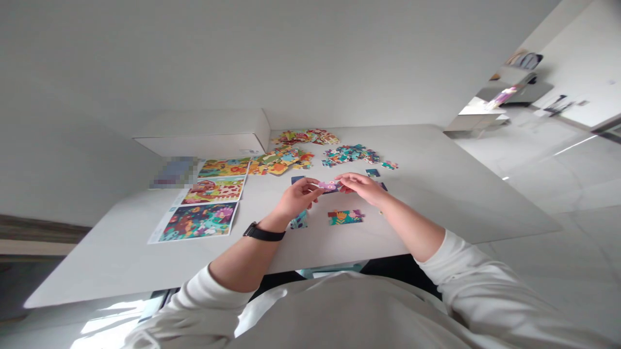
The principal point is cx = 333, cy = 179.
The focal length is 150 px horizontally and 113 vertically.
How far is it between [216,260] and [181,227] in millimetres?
223

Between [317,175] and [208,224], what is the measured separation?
1.148 ft

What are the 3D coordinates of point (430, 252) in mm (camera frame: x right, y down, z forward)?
(198, 198, 310)

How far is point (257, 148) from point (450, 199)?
2.284 feet

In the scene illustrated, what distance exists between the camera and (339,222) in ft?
1.357

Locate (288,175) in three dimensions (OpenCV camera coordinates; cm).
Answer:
(-15.8, -1.8, 53.0)

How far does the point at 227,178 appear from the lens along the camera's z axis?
0.514 m

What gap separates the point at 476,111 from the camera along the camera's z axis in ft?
6.105

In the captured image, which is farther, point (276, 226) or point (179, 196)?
point (179, 196)

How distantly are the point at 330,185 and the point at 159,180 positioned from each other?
1.839 feet

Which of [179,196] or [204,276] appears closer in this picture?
[204,276]

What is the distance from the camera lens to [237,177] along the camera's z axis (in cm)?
51.6

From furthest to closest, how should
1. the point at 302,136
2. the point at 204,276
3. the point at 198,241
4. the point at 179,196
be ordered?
1. the point at 302,136
2. the point at 179,196
3. the point at 198,241
4. the point at 204,276

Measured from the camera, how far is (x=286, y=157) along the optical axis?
56.4 cm

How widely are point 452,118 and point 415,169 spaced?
528 mm

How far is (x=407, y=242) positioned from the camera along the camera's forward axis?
33.9cm

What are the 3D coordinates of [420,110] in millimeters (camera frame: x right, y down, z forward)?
(440, -457, 771)

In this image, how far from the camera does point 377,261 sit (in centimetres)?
58.2

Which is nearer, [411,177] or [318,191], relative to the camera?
[318,191]

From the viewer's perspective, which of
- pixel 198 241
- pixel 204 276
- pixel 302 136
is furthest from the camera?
pixel 302 136

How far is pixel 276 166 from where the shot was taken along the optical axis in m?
0.548

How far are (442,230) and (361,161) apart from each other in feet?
1.208

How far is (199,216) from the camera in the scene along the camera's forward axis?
419 mm
